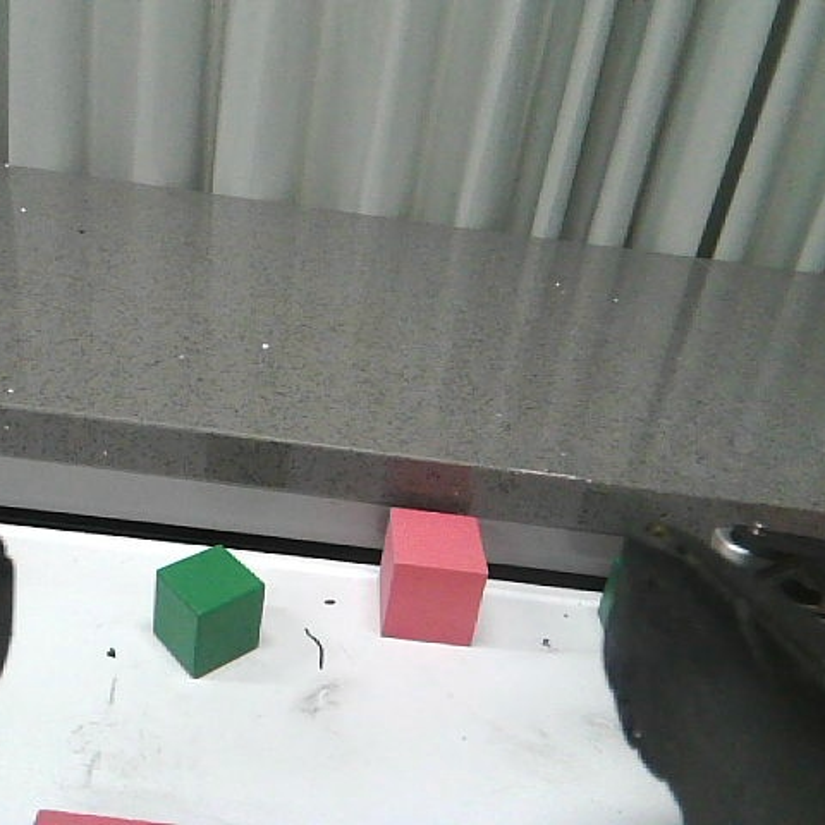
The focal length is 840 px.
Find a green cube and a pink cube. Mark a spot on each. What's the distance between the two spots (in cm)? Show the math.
Green cube: pixel (210, 597), depth: about 49.0 cm
Pink cube: pixel (435, 562), depth: about 52.6 cm
Offset across the image: about 13.6 cm
Depth offset = 52.6 - 49.0 = 3.6 cm
Straight-line distance = sqrt(offset across the image^2 + depth offset^2) = sqrt(13.6^2 + 3.6^2) = 14.1 cm
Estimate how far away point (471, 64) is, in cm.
105.4
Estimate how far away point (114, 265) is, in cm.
83.5
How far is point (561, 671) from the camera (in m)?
0.540
